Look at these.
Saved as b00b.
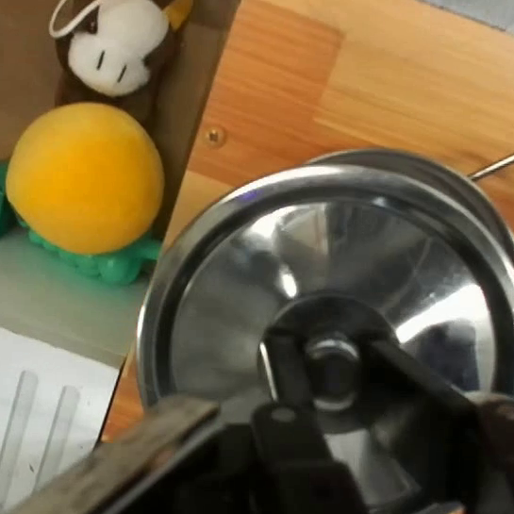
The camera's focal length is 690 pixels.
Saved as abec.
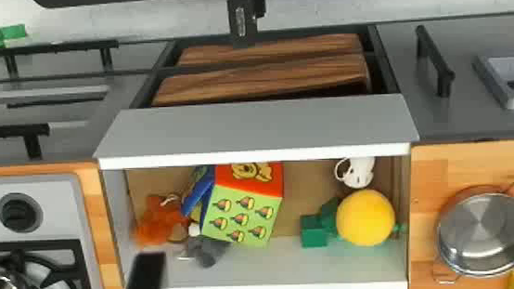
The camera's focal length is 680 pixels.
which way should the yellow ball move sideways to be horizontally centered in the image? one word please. Left
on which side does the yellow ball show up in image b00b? Left
